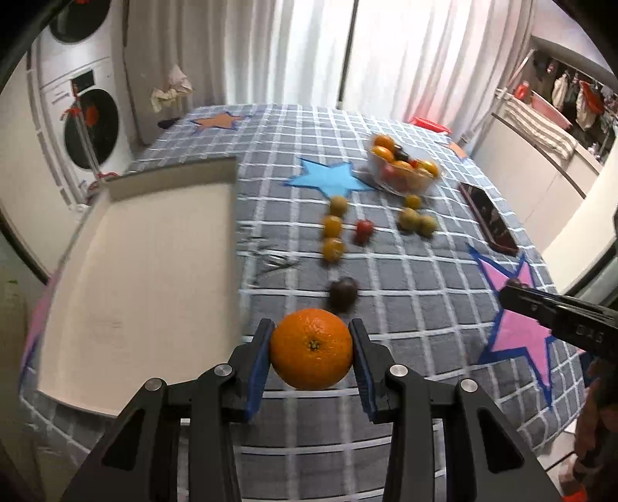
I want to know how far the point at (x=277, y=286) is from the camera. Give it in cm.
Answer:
Estimated at 20.5 cm.
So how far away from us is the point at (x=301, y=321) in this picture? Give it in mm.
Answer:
Roughly 99 mm from the viewpoint.
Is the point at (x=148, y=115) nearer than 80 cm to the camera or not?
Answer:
No.
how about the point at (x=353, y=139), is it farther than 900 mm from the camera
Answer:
No.
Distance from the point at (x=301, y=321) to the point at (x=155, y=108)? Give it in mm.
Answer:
It comes to 1585 mm.
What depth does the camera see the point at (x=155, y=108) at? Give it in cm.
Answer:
The depth is 96.5 cm.
